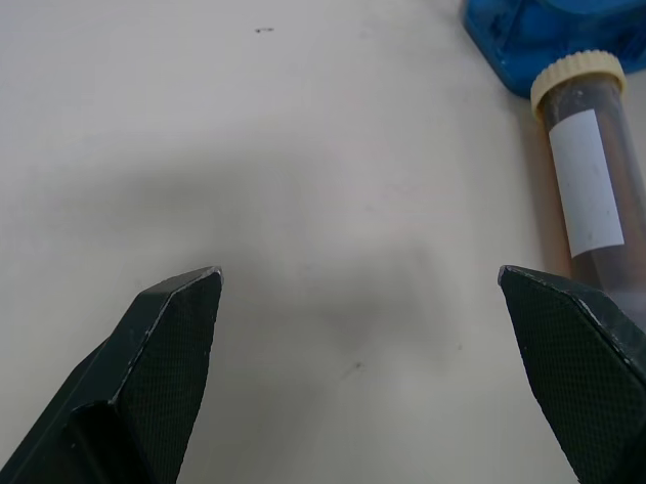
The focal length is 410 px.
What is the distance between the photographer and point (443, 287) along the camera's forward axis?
151mm

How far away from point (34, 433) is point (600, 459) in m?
0.086

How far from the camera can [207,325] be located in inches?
3.52

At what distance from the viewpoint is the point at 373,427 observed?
0.420 feet

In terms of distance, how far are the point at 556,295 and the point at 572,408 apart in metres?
0.021

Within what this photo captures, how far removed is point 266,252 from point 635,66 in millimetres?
193

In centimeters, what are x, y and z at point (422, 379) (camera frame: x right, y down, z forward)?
(3.3, 4.6, 13.5)

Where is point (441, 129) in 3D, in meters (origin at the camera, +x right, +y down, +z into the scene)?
(0.054, -0.052, 0.186)

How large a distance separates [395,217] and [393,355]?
0.182ft

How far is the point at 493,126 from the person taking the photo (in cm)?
18.6

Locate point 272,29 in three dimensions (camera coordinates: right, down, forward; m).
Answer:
(-0.027, -0.117, 0.221)

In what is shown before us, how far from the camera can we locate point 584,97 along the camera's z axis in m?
0.158

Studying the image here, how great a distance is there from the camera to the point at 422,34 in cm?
21.5

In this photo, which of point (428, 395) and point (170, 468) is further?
point (428, 395)

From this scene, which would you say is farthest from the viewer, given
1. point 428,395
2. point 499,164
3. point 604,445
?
point 499,164

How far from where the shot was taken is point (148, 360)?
0.064 metres

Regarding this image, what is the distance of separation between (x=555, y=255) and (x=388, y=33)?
143 mm

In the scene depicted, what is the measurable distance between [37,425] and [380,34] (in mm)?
223

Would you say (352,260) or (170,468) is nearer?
(170,468)

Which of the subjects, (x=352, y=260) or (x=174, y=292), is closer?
(x=174, y=292)

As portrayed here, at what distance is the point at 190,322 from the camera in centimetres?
8.0

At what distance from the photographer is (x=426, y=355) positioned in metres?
0.139

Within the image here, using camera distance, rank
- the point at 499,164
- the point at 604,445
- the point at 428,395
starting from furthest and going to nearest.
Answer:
the point at 499,164 → the point at 428,395 → the point at 604,445
